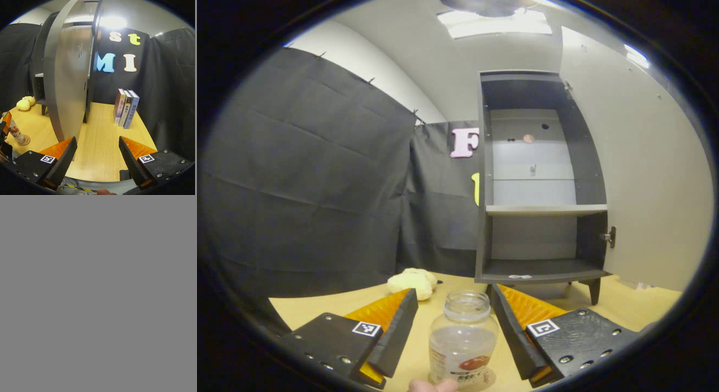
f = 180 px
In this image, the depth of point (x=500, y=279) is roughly 0.391 m.
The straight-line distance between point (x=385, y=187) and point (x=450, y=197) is 0.445 m.
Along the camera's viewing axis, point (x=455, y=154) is 1.307 m out.
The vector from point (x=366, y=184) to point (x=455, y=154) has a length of 0.700 m.
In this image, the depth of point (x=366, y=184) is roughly 0.970 m.
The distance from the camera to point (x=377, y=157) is 1.058 m.
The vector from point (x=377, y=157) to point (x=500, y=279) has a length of 1.078 m.
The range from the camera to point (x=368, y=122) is 0.992 m.
